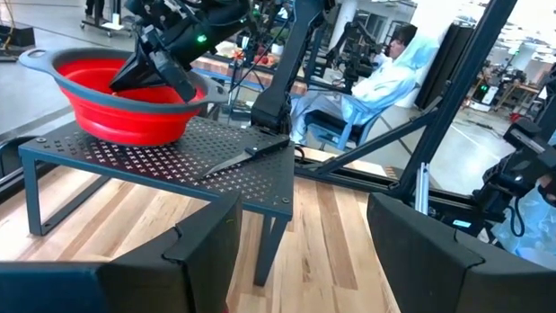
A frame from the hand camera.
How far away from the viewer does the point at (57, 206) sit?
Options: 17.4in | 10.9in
17.4in
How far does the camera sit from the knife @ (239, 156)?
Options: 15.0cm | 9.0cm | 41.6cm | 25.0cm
41.6cm
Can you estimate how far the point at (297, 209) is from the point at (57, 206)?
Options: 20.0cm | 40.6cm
40.6cm
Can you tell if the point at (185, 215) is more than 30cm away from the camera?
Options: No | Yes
Yes
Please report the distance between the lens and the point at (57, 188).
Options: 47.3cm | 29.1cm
47.3cm
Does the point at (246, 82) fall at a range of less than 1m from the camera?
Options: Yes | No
No
